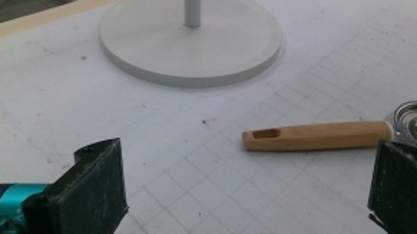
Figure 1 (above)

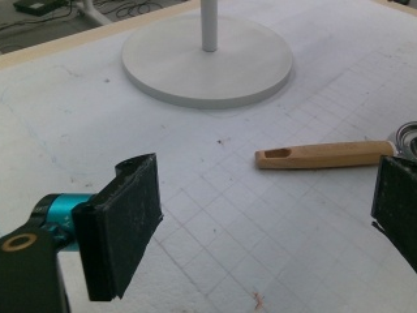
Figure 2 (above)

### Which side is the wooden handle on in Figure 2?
Right

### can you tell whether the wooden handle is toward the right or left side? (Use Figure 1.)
Right

